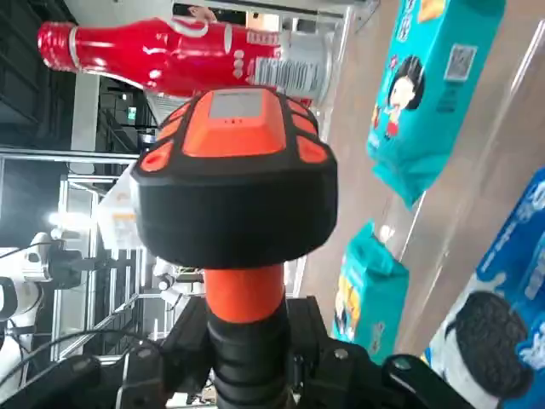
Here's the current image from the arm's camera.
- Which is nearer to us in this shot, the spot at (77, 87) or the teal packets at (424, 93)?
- The teal packets at (424, 93).
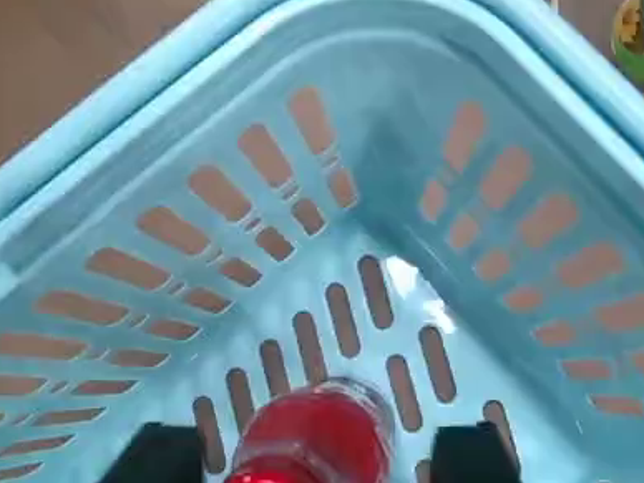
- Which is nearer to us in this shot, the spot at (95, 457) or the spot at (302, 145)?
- The spot at (302, 145).
